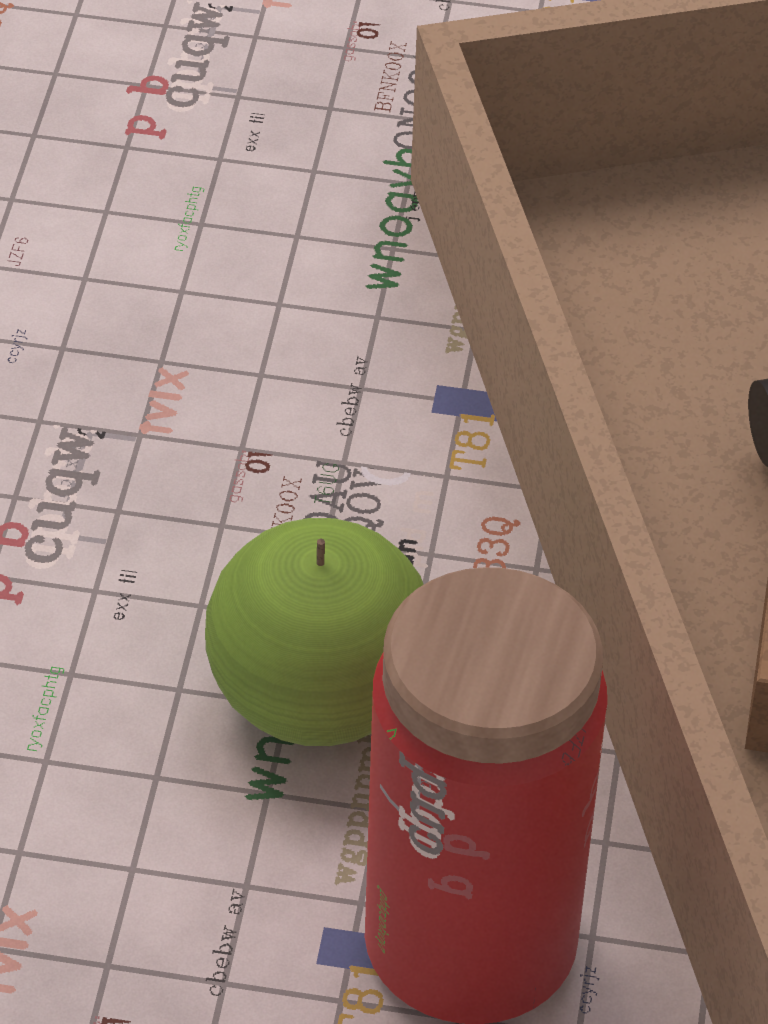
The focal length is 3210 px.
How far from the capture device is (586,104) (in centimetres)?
118.7

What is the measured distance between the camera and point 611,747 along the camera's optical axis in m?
1.037

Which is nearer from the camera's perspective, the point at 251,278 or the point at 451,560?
the point at 451,560

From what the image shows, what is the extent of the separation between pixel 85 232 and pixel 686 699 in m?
0.347

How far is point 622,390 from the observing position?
1.138 m

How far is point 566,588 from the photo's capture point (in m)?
1.066

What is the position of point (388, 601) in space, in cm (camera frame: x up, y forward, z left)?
(-2.8, 99.6, -0.1)

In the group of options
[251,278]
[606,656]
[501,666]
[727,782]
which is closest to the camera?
[501,666]

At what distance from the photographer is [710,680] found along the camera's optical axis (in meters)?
1.052

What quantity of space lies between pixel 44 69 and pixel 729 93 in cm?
26.6

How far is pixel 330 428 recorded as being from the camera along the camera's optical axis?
3.695 feet

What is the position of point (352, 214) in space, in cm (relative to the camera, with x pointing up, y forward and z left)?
(11.1, 119.8, 1.2)

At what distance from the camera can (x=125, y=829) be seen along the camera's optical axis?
1011 mm

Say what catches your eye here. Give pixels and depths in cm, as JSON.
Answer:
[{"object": "jar", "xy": [482, 793], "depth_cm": 87.3}]

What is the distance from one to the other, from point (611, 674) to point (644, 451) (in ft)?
0.398

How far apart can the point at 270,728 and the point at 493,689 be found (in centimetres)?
15.7

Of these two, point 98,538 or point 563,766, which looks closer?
point 563,766

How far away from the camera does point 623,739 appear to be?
1.022 meters
